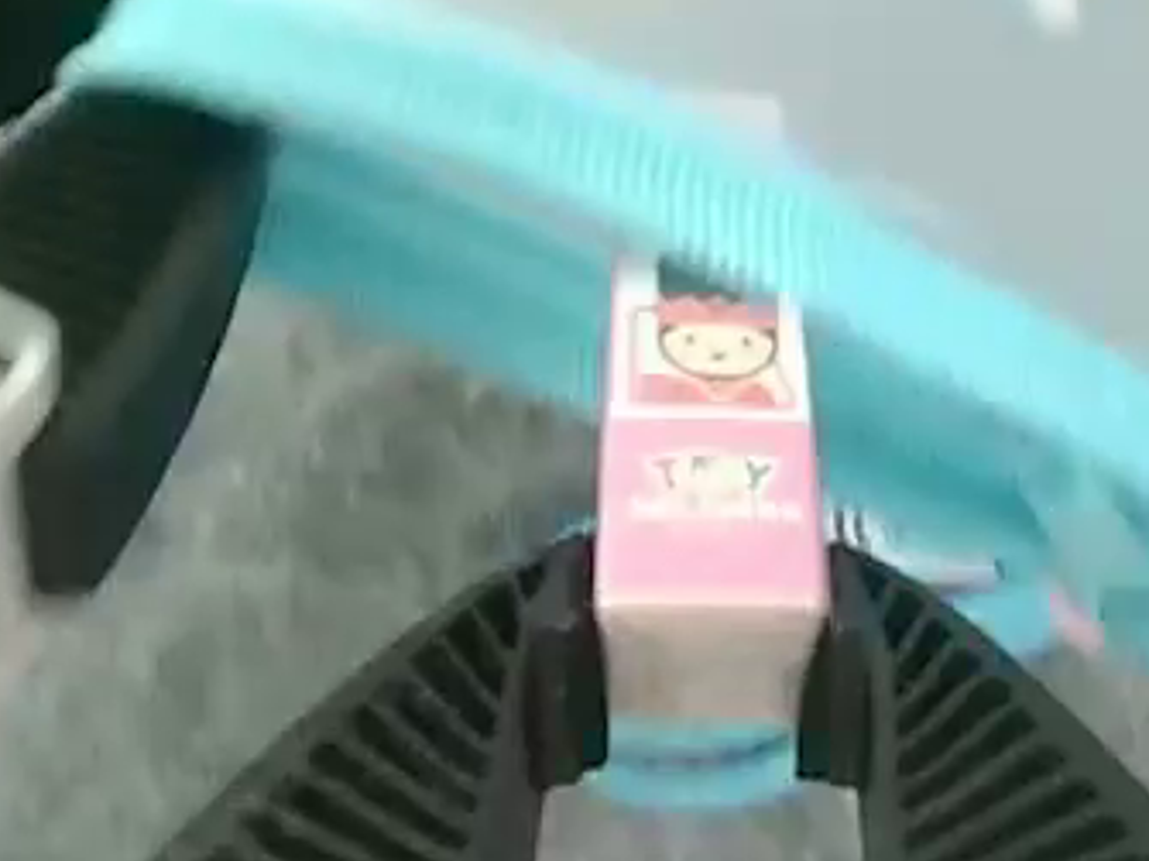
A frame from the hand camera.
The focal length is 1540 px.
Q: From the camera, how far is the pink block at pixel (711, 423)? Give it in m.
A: It's about 0.122 meters away.
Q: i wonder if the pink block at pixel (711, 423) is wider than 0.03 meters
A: Nope
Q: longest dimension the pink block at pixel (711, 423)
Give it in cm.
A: Roughly 3.6 centimeters.
